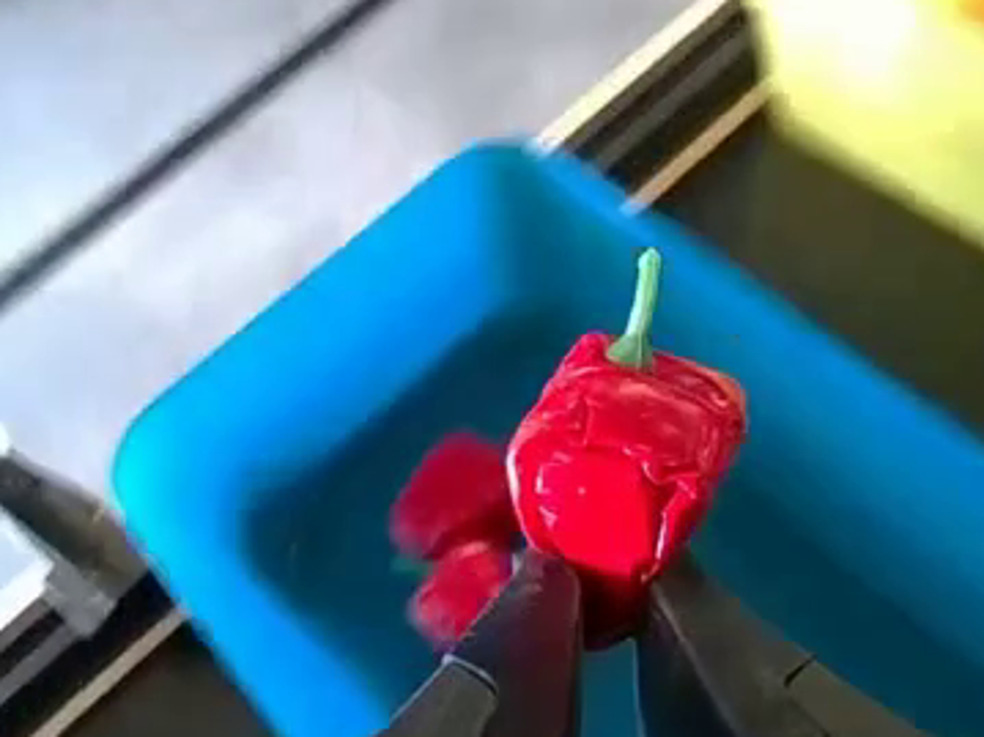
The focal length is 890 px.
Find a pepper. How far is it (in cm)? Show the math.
Pixel: (634, 428)
Edges: (541, 399), (710, 501)
Size in pixels = √((710 − 541)² + (501 − 399)²) = 197 px
True size ≈ 2.3 cm
Distance from the camera = focal length × true size ÷ size in pixels = 890 × 2.3 ÷ 197 = 10.4 cm
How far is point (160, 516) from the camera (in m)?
0.205
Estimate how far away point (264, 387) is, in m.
0.218
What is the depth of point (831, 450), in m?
0.192
